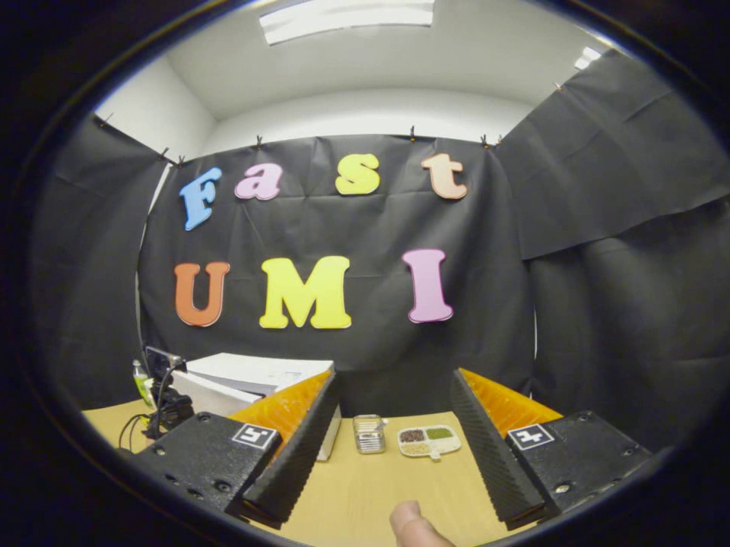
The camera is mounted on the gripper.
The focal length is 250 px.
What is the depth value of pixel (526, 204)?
96.7 cm
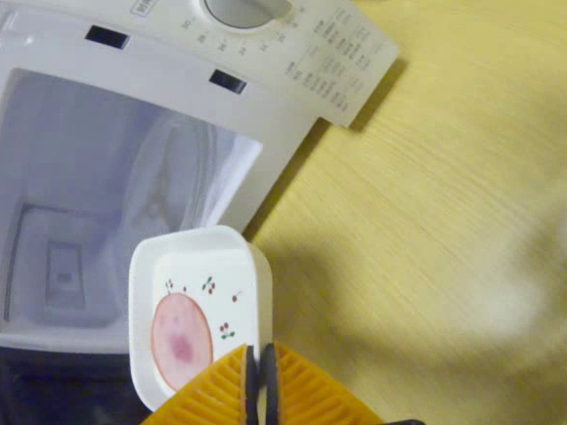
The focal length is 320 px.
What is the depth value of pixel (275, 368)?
11.3 cm
